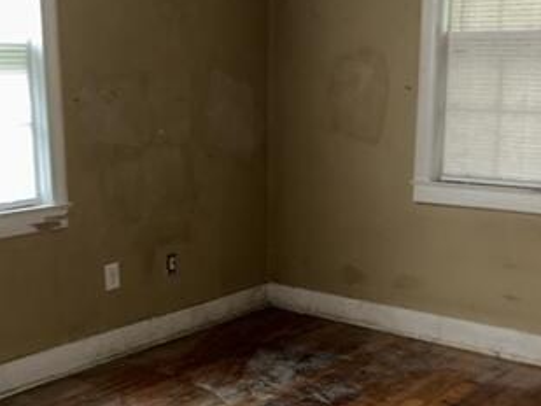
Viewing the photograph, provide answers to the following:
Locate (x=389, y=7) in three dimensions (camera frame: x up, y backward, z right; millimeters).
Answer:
(946, -4226, 574)

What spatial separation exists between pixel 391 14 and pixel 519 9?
63cm

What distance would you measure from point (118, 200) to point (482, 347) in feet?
6.19

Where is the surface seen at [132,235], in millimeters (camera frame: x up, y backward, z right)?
(-156, -3997, -668)

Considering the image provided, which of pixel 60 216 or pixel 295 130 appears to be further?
pixel 295 130

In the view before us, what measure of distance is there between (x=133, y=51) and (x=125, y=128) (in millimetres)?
358

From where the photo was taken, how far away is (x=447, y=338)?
4.20 meters

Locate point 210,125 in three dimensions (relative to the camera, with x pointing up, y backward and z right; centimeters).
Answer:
(40, -438, -31)

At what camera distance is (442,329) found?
13.8ft

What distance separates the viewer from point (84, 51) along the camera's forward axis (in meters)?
3.68

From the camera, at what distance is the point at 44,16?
3487 millimetres

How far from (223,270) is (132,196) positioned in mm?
808

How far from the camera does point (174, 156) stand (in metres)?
4.19

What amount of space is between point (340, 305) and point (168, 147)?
1283 millimetres

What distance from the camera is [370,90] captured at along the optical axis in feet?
14.2

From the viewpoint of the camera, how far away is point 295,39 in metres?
4.60

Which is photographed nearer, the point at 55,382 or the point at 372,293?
the point at 55,382

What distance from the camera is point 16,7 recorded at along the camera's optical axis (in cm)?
341

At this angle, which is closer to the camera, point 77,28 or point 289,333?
point 77,28

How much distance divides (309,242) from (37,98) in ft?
5.88

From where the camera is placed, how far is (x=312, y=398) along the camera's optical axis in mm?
3500
